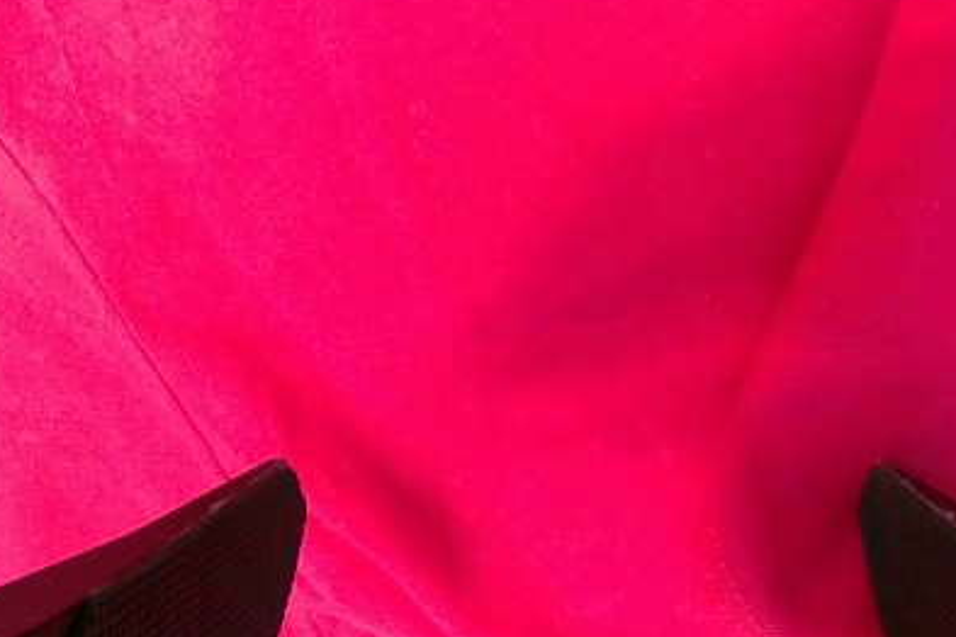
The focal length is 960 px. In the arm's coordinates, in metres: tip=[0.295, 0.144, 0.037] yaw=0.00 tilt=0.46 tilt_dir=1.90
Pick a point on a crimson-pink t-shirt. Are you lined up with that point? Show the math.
Crimson-pink t-shirt: pixel (580, 171)
Where the gripper would land: (599, 411)
Offset right in the image ≈ -0.004 m
Offset up in the image ≈ 0.043 m
Image right, in the arm's axes = (cos(yaw), sin(yaw)) = (cos(0.00), sin(0.00)) = (1.000, 0.000)
Image up, in the arm's axes = (-sin(yaw), cos(yaw)) = (0.000, 1.000)
Move = offset right × image right + offset up × image up = -0.004 × (1.000, 0.000) + 0.043 × (0.000, 1.000) = (-0.004, 0.043) m
Target = tip + move = (0.295, 0.144) + (-0.004, 0.043) = (0.291, 0.187) m
Length of the move = √((-0.004)² + 0.043²) = 0.043 m
Lined up (within 0.02 m)? 0.043 ≥ 0.02, so no
